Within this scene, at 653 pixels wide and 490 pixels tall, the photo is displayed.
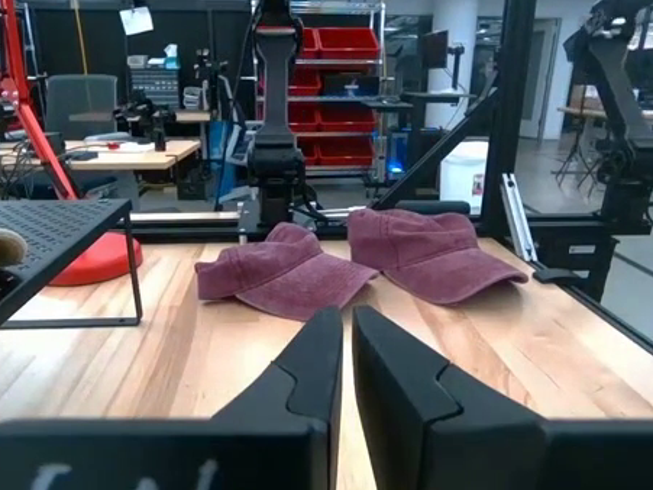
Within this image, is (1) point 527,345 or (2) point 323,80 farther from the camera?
(2) point 323,80

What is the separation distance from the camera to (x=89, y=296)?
55.9 centimetres

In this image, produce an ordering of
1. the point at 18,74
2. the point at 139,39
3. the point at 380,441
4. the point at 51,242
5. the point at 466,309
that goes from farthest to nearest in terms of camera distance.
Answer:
1. the point at 139,39
2. the point at 18,74
3. the point at 466,309
4. the point at 51,242
5. the point at 380,441

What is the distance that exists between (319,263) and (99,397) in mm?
272

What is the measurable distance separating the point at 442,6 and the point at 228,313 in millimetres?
4412

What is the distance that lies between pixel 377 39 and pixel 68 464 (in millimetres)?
4462

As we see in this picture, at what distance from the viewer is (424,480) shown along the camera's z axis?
0.06 metres

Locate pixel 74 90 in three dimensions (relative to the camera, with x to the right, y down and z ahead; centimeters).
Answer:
(-172.3, -105.5, 311.9)

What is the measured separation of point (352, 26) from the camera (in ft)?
13.37

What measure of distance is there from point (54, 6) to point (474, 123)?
4.15m

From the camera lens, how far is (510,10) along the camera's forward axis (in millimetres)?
700

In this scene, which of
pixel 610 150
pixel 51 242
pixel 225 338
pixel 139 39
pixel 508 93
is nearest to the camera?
pixel 51 242

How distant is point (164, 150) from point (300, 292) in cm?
202.8

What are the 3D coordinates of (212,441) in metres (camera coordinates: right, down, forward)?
(-0.009, 0.015, 0.035)

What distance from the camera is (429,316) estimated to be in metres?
0.53

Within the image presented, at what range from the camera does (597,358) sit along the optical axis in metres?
0.46

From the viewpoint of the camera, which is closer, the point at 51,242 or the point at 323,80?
the point at 51,242

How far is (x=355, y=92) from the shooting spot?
13.561ft

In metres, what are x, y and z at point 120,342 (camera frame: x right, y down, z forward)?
(-0.207, 0.098, 0.461)

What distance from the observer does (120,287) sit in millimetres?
582

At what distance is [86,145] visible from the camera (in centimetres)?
241.5

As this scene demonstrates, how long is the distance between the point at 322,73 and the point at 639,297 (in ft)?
9.42

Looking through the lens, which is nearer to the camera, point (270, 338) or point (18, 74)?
point (270, 338)
